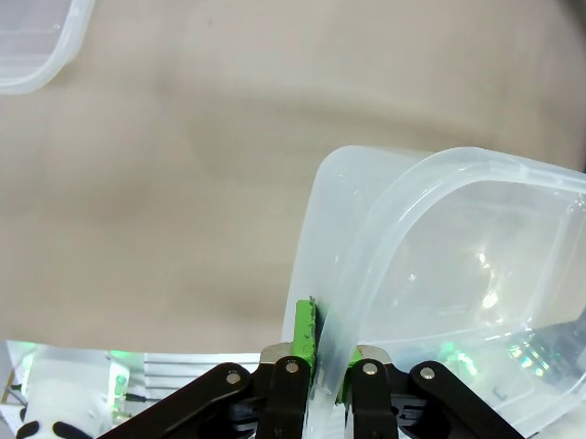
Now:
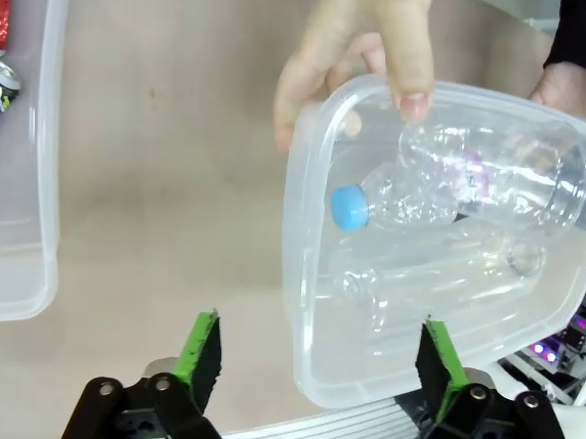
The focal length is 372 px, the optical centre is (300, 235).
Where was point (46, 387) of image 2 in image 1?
[10, 253]
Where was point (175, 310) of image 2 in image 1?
[189, 168]
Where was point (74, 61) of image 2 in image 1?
out of view
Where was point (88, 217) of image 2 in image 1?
[118, 36]
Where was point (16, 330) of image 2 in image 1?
out of view
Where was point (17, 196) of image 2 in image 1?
[46, 6]
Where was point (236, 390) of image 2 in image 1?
[238, 295]
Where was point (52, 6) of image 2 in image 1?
out of view
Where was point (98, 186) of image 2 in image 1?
[140, 5]
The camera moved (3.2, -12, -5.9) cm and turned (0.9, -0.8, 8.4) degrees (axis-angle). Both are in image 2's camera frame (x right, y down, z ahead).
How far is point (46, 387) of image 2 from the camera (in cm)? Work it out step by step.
Same point in image 1: (10, 253)
Lens distortion: too large to triangulate
Estimated depth: about 35.0 cm
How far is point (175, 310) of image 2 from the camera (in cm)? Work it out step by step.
Same point in image 1: (189, 168)
Lens distortion: too large to triangulate
Estimated depth: about 37.8 cm
